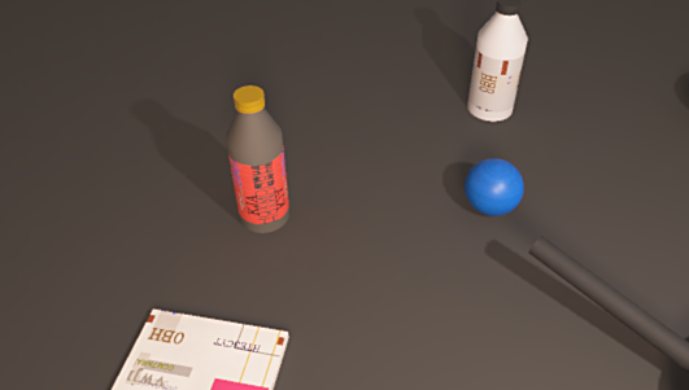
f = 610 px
Q: Say whether the ball at 493,187 is located less than 300 mm from the camera that shot this. Reply YES or NO.
A: NO.
Q: I need to know if the bottle at 497,62 is closer than 1000 mm to the camera. Reply YES or NO.
A: YES.
Q: For this image, determine the depth of the point at 243,112. Report lengths in mm. Digits only.
A: 601
Q: What's the z-distance of the point at 239,293 from the camera (mm)? Digits only.
A: 645
Q: need distance the point at 264,366 to the bottle at 497,62
Report lengths in mm. Digits only.
A: 477
